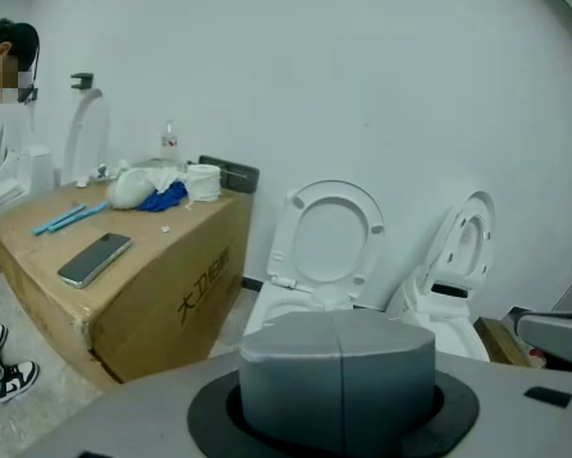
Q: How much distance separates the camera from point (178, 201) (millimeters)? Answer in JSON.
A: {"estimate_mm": 582}
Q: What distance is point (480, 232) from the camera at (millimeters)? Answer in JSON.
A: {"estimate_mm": 657}
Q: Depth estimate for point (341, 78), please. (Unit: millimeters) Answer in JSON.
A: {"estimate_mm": 662}
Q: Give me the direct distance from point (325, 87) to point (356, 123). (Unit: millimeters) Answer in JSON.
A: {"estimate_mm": 195}
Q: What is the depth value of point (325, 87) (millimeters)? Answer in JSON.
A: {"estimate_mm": 688}
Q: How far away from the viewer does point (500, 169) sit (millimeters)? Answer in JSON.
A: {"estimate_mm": 593}
